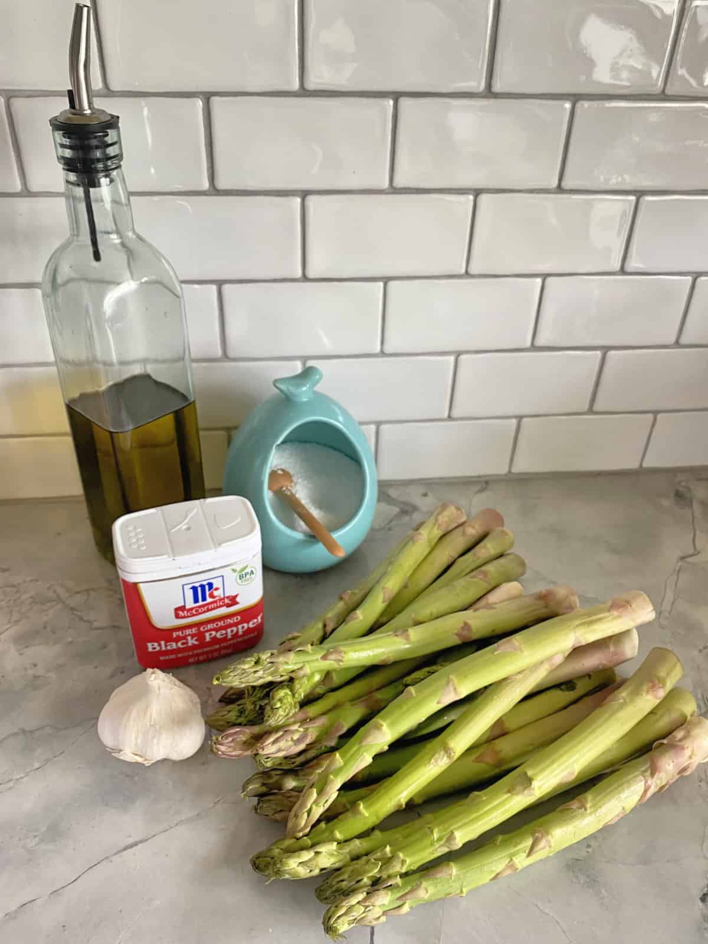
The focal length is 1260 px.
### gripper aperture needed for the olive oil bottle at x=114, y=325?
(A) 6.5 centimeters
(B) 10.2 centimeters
(A)

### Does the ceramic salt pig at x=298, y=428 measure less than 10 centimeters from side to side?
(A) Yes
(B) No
(A)

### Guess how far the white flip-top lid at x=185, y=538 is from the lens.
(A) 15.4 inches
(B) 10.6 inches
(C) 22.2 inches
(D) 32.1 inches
(C)

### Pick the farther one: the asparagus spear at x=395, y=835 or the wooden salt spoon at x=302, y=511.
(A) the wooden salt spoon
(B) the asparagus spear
(A)

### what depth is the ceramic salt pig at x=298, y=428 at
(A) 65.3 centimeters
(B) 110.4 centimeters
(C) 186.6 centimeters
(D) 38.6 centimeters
(A)

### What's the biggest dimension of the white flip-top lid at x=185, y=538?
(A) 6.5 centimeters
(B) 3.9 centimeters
(A)

